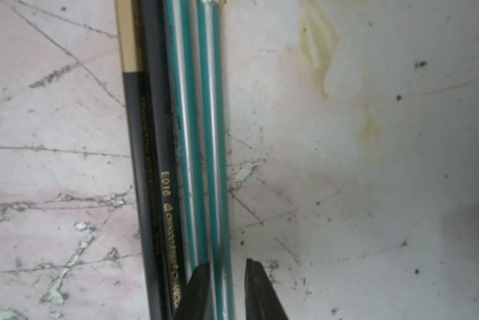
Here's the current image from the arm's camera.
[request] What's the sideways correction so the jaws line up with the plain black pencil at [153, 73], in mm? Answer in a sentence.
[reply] The lateral shift required before the jaws line up with the plain black pencil at [153, 73] is 25mm to the left.
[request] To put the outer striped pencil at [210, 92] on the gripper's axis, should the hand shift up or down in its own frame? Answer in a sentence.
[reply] To aim directly at the outer striped pencil at [210, 92], the end effector must shift, in its own frame, up.
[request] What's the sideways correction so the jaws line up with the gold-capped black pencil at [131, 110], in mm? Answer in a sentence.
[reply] The lateral shift required before the jaws line up with the gold-capped black pencil at [131, 110] is 33mm to the left.
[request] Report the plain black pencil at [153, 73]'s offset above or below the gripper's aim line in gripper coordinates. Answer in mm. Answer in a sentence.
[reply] In the gripper's own frame, the vertical correction needed to align with the plain black pencil at [153, 73] is 69mm up.
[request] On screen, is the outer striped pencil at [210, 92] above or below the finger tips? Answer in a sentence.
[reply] In the photo, the outer striped pencil at [210, 92] is above the finger tips.
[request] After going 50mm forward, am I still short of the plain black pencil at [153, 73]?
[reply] no
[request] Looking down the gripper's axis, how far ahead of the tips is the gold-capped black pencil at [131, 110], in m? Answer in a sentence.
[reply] Ignoring sideways offset, the gold-capped black pencil at [131, 110] is ahead of the fingertips along the gripper's pointing direction by 0.016m.
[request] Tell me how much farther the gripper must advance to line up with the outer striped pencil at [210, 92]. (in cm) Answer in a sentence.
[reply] Projected onto the approach axis, the distance from the fingertips to the outer striped pencil at [210, 92] comes to 2.0cm.
